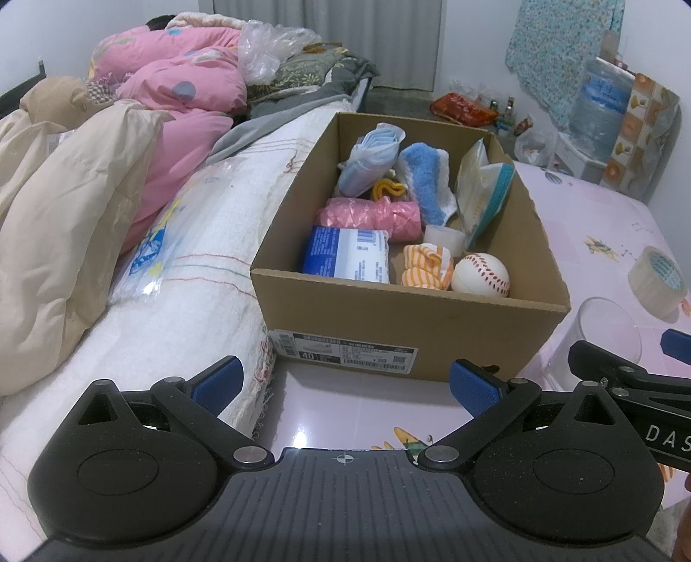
how far away is the spot at pixel (297, 86) from the camera in this shot
A) 649mm B) 1377mm
A)
If I'm looking through this camera, how far away is the spot at pixel (210, 258)?
A) 435mm B) 712mm C) 162mm D) 266mm
D)
How far back from the lens is the spot at pixel (536, 43)?
A) 828mm B) 1413mm C) 2411mm
B)
Between the spot at pixel (437, 362) and the spot at pixel (445, 313), which is nearer the lens?
A) the spot at pixel (437, 362) B) the spot at pixel (445, 313)
B)
Can you tell how far the spot at pixel (200, 430) is from the camera?
A) 30mm B) 64mm
B)
Work out how far the spot at pixel (396, 430) is from the camera's viewpoint.
A) 357mm B) 152mm C) 549mm D) 233mm
D)
